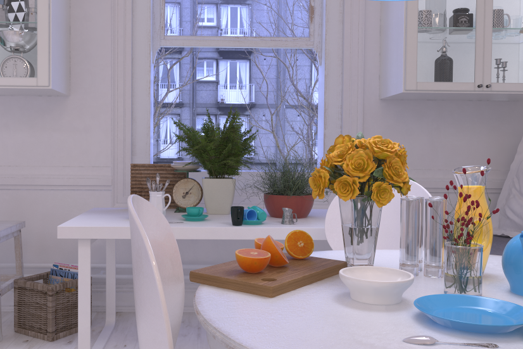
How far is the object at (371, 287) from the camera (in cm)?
114.1
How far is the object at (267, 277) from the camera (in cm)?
134.1
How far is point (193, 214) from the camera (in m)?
2.454
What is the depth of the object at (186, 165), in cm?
286.8
